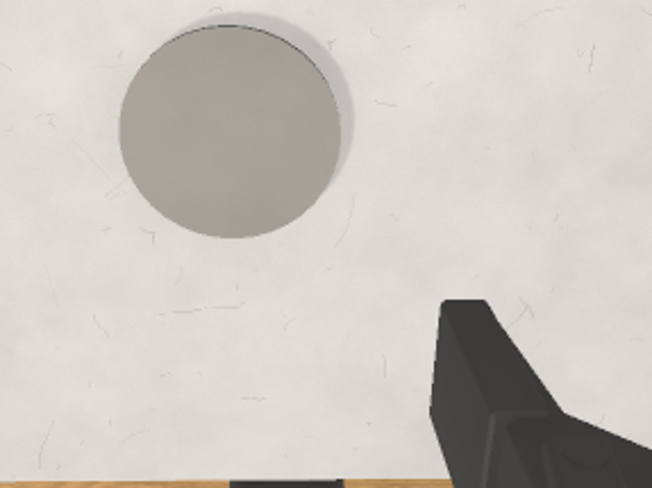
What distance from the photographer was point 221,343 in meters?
0.356

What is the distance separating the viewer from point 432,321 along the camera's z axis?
35.5 centimetres

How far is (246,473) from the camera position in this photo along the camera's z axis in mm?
390

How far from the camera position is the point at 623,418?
0.383m

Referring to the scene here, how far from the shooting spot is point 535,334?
360 millimetres

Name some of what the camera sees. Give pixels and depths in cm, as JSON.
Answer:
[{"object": "coaster", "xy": [230, 132], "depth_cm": 30.7}]

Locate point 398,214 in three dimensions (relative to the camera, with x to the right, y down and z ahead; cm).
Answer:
(3.0, -1.3, 33.1)

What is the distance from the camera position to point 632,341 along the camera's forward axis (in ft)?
1.193

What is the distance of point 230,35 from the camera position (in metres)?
0.290

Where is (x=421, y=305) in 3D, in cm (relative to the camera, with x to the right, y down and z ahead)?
(4.1, 2.7, 35.1)

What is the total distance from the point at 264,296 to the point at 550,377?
5.39 inches

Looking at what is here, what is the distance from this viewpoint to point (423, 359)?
0.364 metres
